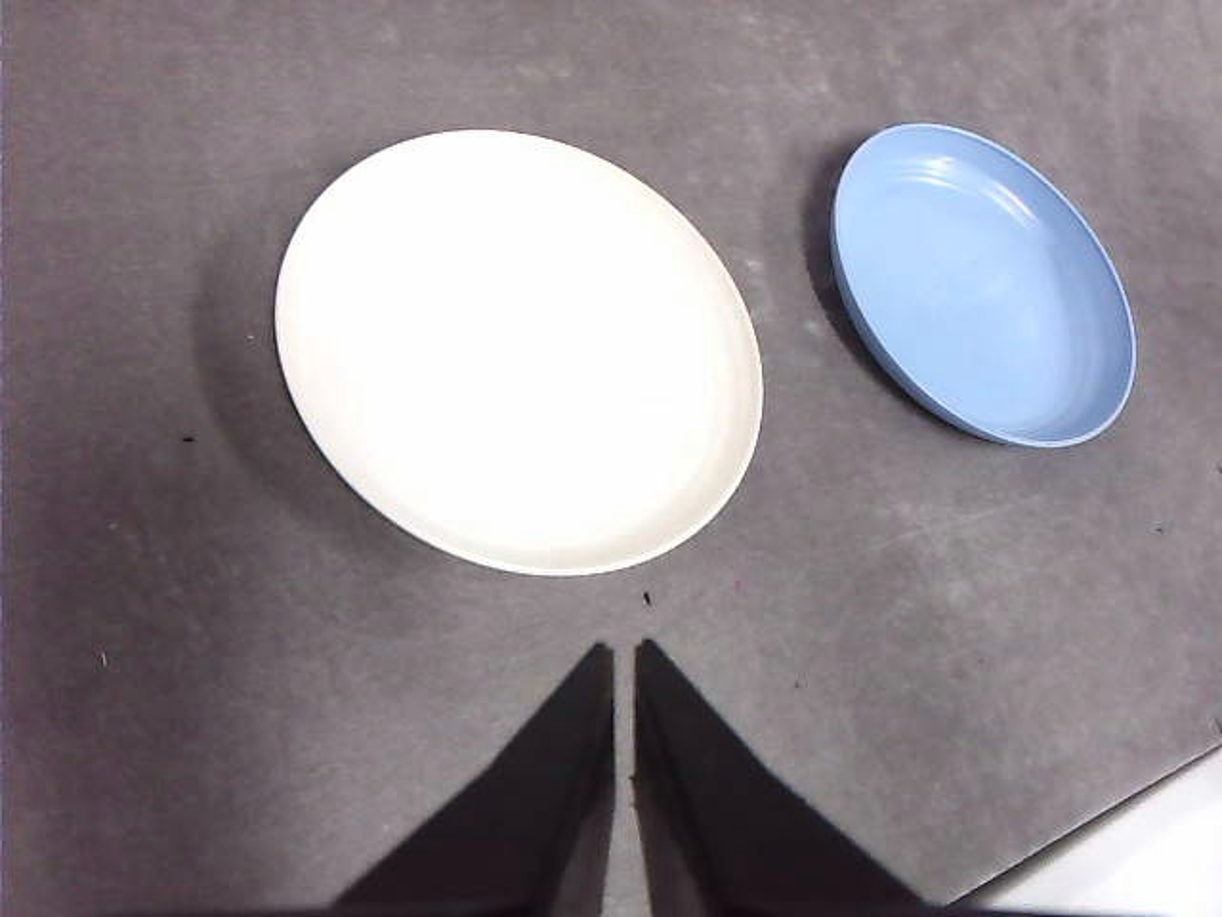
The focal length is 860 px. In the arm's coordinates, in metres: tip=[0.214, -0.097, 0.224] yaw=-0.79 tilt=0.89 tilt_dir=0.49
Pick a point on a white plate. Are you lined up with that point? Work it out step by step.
White plate: at (518, 348)
Where the gripper would land, going straight down: (431, 814)
Error right in the picture ≈ 0.017 m
Error up in the picture ≈ 0.183 m
Picture right, in the arm's axes = (cos(yaw), sin(yaw)) = (cos(-0.79), sin(-0.79)) = (0.704, -0.710)
Picture up, in the arm's axes = (-sin(yaw), cos(yaw)) = (0.710, 0.704)
Move = error right × picture right + error up × picture up = 0.017 × (0.704, -0.710) + 0.183 × (0.710, 0.704) = (0.142, 0.117) m
Target = tip + move = (0.214, -0.097) + (0.142, 0.117) = (0.356, 0.020) m
Distance to move = √(0.142² + 0.117²) = 0.184 m
Lined up (within 0.02 m)? 0.184 ≥ 0.02, so no
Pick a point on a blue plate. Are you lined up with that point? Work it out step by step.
Blue plate: at (986, 285)
Where the gripper would land, going straight down: (431, 814)
Error right in the picture ≈ 0.285 m
Error up in the picture ≈ 0.286 m
Picture right, in the arm's axes = (cos(yaw), sin(yaw)) = (cos(-0.79), sin(-0.79)) = (0.704, -0.710)
Picture up, in the arm's axes = (-sin(yaw), cos(yaw)) = (0.710, 0.704)
Move = error right × picture right + error up × picture up = 0.285 × (0.704, -0.710) + 0.286 × (0.710, 0.704) = (0.404, -0.001) m
Target = tip + move = (0.214, -0.097) + (0.404, -0.001) = (0.618, -0.098) m
Distance to move = √(0.404² + (-0.001)²) = 0.404 m
Lined up (within 0.02 m)? 0.404 ≥ 0.02, so no
